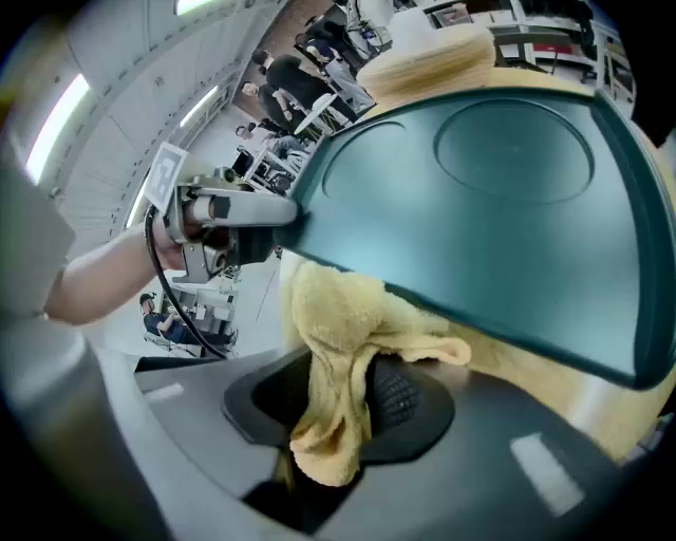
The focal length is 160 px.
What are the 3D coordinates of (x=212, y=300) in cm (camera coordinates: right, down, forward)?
(-239.5, 67.2, 245.5)

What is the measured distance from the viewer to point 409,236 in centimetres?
7.5

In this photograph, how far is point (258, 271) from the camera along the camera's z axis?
233.3 centimetres

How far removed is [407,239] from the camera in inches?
2.96

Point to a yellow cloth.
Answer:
(339, 328)

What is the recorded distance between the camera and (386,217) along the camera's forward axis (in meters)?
0.089

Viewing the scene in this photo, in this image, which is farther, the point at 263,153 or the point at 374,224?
the point at 263,153

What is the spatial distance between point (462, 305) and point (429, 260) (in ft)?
0.077

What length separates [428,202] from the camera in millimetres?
73

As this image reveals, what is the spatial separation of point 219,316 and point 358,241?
10.983ft

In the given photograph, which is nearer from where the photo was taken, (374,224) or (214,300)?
(374,224)

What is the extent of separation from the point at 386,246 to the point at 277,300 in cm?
183.0

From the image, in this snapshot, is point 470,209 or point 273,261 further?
point 273,261

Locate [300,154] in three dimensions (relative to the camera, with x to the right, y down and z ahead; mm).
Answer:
(-626, -1677, 2112)

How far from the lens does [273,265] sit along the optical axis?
6.698 feet

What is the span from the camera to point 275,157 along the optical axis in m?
2.040

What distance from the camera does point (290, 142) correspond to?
7.128 feet
